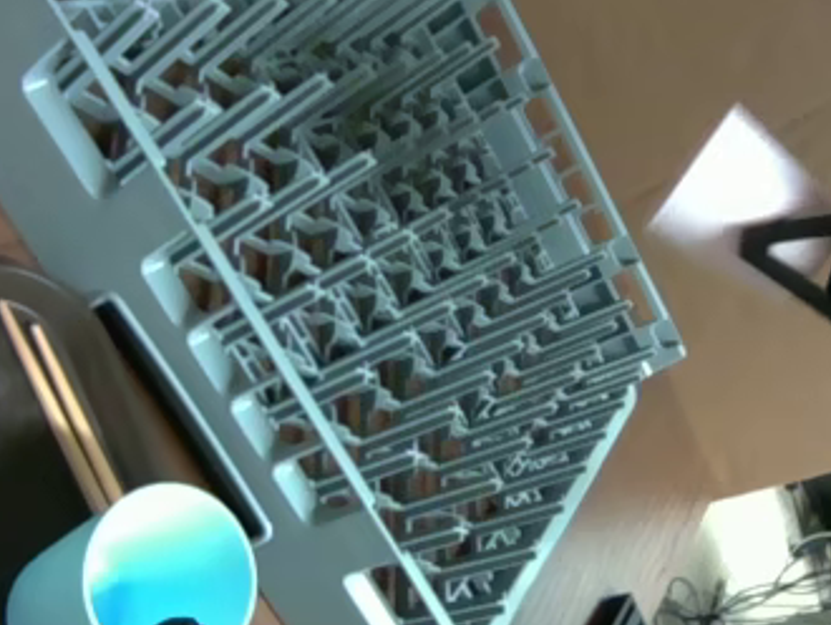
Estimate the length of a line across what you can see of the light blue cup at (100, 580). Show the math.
Real size: about 9.8 cm
Edges: (13, 588), (253, 567)
Size in the image = sqrt((253 - 13)^2 + (588 - 567)^2) = 241 px
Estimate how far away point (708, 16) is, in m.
0.896
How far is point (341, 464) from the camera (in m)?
0.401
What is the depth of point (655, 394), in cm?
100.5
